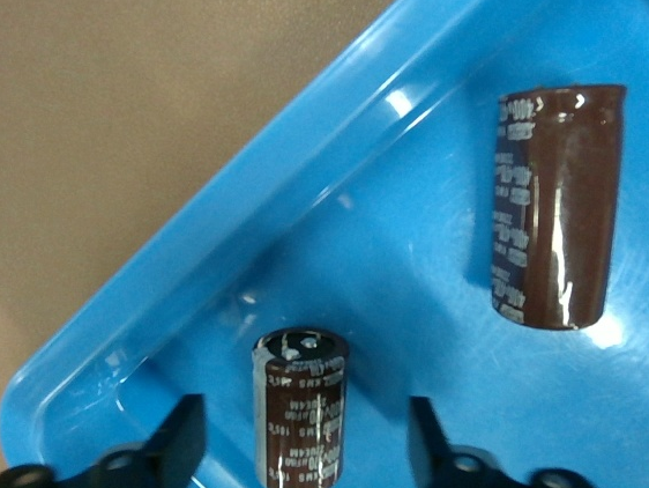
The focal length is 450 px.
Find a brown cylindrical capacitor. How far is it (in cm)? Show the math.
Position in the image: (300, 411)
Opposite edges: (254, 413), (344, 413)
Apparent span = 344 - 254 = 90 px
True span ≈ 2.7 cm
Distance = focal length * true span / apparent span = 450 * 2.7 / 90 = 13.5 cm
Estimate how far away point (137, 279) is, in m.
0.12
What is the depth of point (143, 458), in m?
0.12
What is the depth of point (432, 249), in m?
0.14
